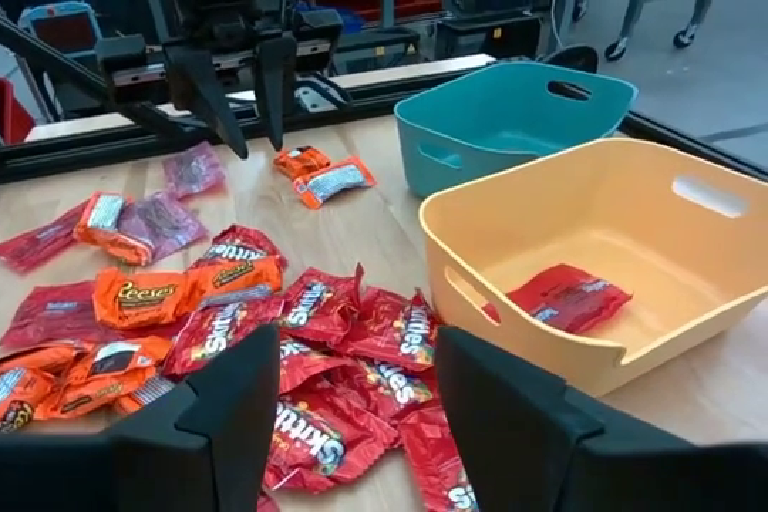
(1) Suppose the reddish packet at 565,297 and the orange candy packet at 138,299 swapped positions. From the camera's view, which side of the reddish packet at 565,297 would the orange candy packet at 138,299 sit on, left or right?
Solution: right
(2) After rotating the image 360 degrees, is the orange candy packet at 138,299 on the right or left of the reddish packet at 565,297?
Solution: left
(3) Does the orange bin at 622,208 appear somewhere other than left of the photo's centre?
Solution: yes
